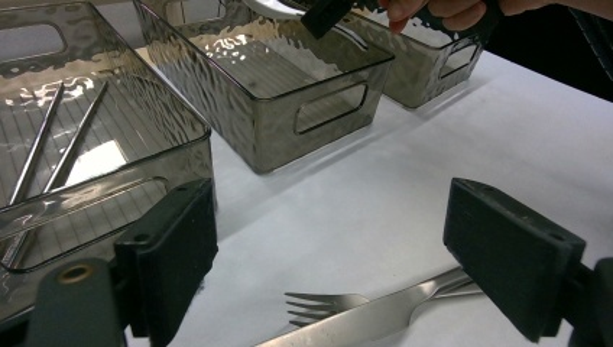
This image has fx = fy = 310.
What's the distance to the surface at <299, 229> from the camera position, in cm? 23.8
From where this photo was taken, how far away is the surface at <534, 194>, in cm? 29.2
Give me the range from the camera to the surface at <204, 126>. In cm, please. 19.2
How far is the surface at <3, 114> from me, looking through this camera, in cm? 29.3
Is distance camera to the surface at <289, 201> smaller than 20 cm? no
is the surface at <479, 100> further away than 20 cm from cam yes
